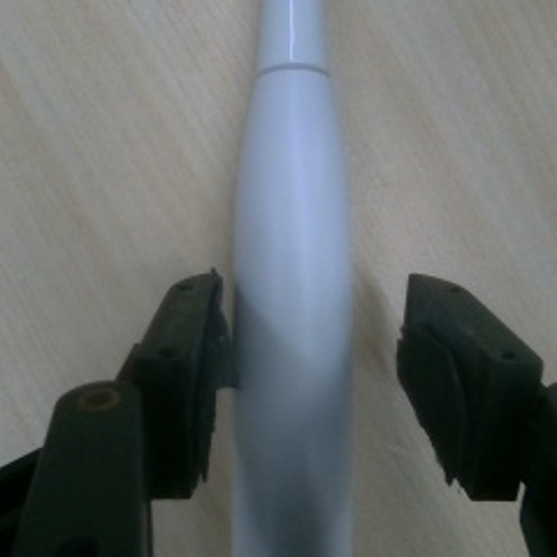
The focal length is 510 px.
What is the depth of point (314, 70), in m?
0.09
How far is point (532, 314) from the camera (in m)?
0.12
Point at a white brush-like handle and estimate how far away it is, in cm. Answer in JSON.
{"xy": [293, 486], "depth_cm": 8.8}
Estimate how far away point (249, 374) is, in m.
0.09
